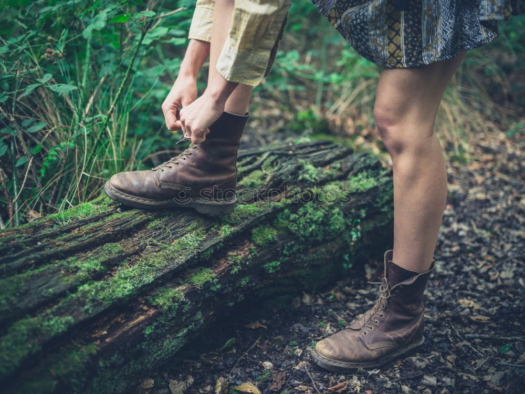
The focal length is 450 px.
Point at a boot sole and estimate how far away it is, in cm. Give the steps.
Location: (171, 203)
Edges: (106, 194), (233, 209)
Span in pixels = √((233 − 106)² + (209 − 194)²) = 128 px
Actual span ≈ 28.0 cm
Depth = focal length × actual span ÷ span in pixels = 450 × 28.0 ÷ 128 = 98.4 cm
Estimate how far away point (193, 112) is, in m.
0.83
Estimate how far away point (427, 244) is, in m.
0.89
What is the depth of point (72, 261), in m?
0.82
